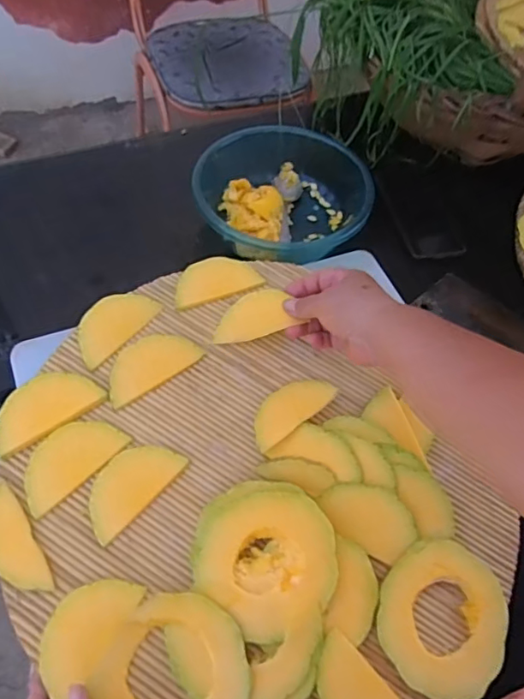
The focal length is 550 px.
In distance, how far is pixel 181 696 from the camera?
0.406 meters

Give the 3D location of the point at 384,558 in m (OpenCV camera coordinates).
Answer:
(0.103, 0.176, 0.464)

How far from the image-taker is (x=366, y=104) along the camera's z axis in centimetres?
76.3

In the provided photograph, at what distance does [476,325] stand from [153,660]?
492 mm

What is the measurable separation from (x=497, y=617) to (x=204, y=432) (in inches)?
11.53

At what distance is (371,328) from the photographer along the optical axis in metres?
0.436

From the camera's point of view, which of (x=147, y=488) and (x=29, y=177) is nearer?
(x=147, y=488)

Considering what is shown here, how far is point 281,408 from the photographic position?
0.507 meters

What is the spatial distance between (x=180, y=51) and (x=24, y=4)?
433mm

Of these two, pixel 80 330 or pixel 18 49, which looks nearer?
pixel 80 330

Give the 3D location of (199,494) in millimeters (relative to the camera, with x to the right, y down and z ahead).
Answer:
(-54, 125, 476)

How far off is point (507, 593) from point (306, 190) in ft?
1.809

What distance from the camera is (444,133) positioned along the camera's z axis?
2.438 feet

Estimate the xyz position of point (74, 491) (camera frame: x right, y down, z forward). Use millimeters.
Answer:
(-156, 118, 460)

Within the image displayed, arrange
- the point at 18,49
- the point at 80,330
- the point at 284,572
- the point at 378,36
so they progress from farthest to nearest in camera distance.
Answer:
the point at 18,49
the point at 378,36
the point at 80,330
the point at 284,572

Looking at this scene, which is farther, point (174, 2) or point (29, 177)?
point (174, 2)

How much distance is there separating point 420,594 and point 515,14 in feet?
2.420

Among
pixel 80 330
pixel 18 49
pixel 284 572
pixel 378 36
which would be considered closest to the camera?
pixel 284 572

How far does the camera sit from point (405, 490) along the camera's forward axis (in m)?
0.477

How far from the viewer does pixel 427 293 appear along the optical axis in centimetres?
68.9

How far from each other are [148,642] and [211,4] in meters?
1.481

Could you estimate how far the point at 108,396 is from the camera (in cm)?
49.9

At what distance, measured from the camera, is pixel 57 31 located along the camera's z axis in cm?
132.8
